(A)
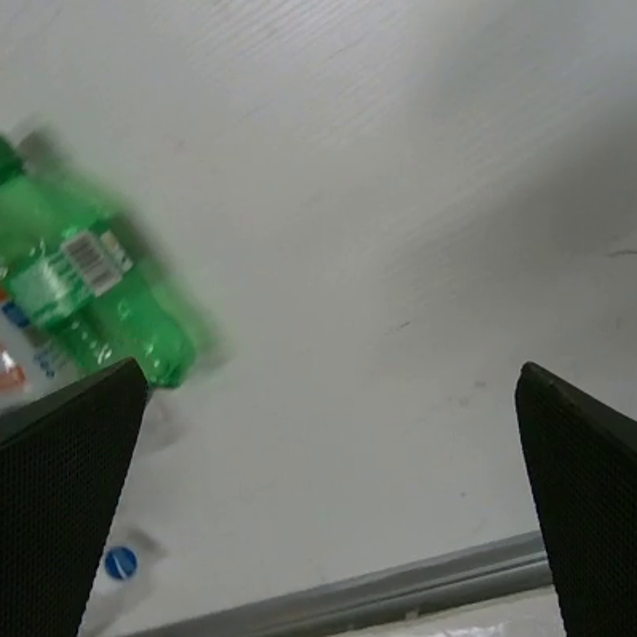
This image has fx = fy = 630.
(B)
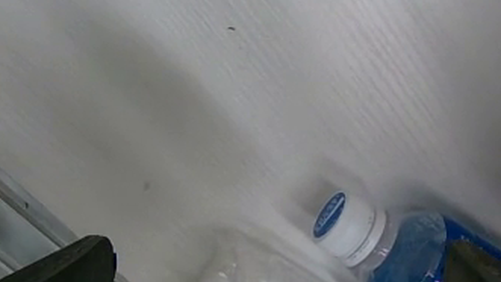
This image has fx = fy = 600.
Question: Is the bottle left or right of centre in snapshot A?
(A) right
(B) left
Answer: B

